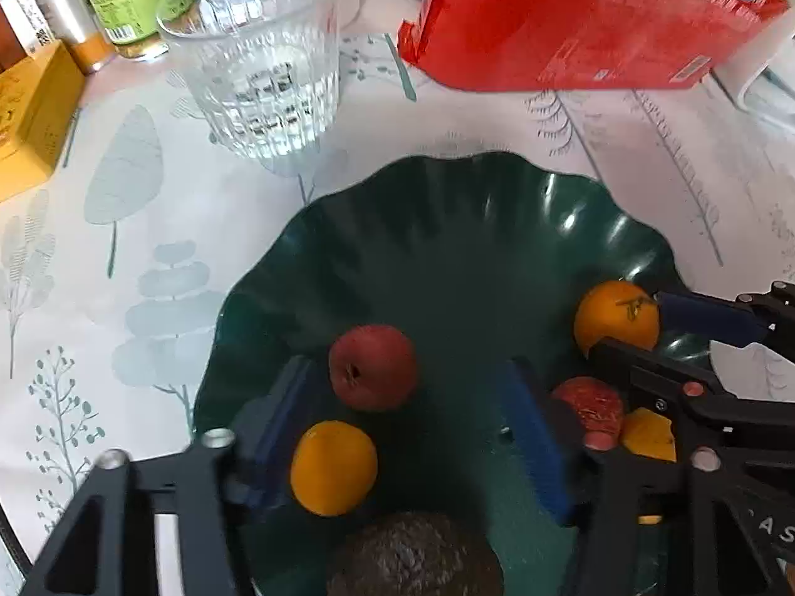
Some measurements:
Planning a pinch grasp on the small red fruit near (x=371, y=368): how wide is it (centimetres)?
3.1 centimetres
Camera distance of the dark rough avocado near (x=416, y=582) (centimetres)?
8.2 centimetres
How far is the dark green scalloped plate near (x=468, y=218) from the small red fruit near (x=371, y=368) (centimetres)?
8.2 centimetres
